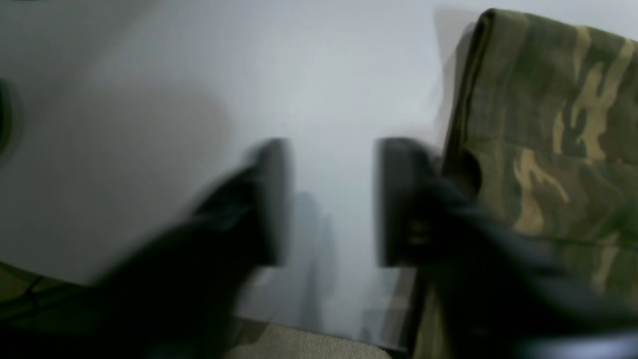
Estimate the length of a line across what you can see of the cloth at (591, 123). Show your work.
True span ≈ 14.3 cm
Opposite edges: (561, 260), (611, 34)
Apparent span = √((611 − 561)² + (260 − 34)²) = 231 px
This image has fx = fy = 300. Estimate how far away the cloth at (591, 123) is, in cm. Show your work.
Depth = focal length × true span ÷ apparent span = 300 × 14.3 ÷ 231 = 18.6 cm
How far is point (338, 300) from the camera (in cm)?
19.1
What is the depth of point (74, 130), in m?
0.203
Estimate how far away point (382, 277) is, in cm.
19.1
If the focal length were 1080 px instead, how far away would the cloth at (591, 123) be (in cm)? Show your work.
Depth = focal length × true span ÷ apparent span = 1080 × 14.3 ÷ 231 = 66.9 cm
